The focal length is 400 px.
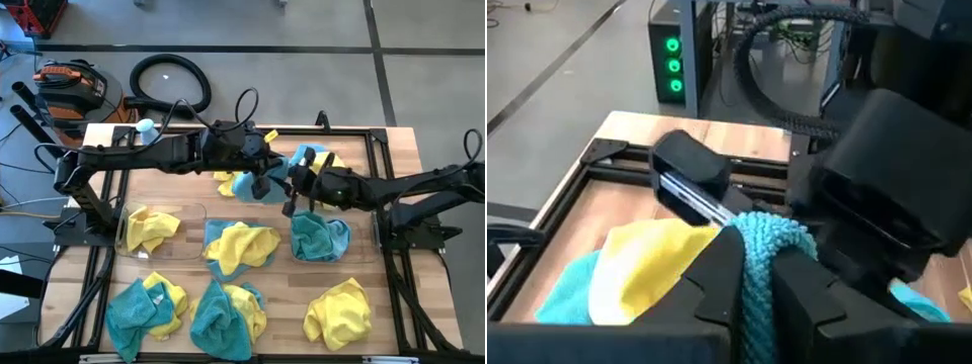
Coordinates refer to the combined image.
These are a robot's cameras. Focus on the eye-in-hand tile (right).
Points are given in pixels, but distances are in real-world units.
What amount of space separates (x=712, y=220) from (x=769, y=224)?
0.333 feet

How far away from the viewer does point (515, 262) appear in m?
0.482

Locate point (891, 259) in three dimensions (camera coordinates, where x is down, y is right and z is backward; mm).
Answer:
(31, 65, -164)

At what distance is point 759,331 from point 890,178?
0.082 metres

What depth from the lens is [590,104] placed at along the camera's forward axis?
240.5 centimetres

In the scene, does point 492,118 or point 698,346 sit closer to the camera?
point 698,346

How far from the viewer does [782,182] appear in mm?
591

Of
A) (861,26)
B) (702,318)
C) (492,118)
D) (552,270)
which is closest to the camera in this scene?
(702,318)

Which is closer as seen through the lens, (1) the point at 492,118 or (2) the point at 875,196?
(2) the point at 875,196

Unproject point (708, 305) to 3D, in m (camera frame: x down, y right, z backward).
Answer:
(0.020, -0.003, -0.064)

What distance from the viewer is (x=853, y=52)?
0.717 feet

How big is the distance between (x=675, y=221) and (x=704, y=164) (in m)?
0.308

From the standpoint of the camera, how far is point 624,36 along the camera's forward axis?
10.236ft

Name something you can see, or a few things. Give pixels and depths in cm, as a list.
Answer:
- teal towel (759, 265): 8.9 cm

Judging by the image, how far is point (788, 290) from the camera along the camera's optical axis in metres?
0.071

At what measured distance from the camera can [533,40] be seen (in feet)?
10.126

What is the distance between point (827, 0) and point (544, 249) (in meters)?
1.223

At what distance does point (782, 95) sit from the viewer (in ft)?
7.945
